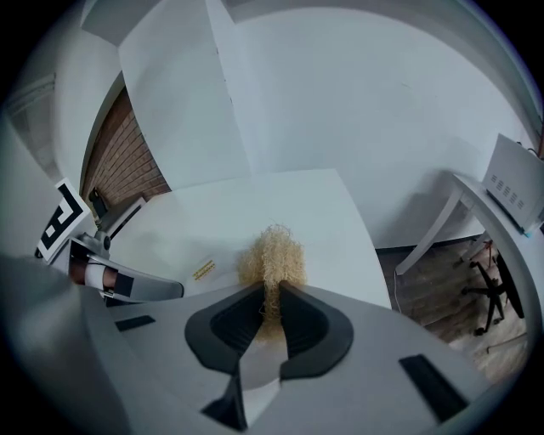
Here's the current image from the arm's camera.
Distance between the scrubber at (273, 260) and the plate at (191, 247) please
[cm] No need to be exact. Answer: 17 cm
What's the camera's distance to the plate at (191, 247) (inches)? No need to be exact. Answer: 8 in
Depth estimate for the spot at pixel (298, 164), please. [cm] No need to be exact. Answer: 49 cm
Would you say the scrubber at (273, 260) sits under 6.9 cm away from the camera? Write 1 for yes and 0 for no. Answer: 0
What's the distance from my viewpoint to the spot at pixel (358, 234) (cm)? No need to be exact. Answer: 16 cm
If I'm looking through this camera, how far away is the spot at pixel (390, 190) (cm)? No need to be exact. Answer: 48 cm
